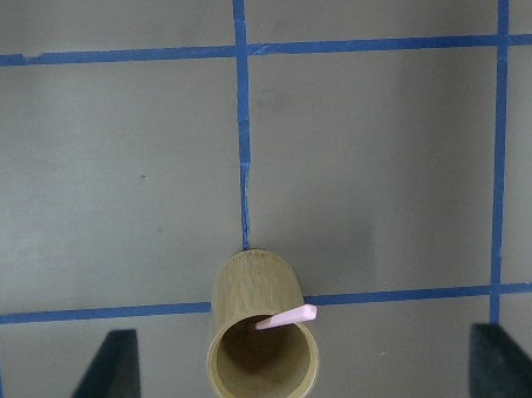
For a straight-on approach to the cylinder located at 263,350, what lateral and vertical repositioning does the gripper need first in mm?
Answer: Left by 11 millimeters, then down by 147 millimeters.
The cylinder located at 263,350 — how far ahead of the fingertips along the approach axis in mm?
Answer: Approx. 290 millimeters.
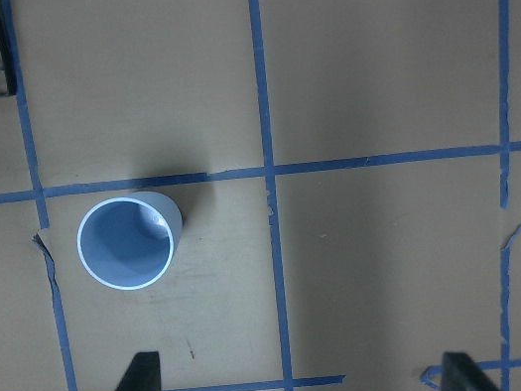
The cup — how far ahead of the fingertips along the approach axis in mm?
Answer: Approx. 301 millimeters.
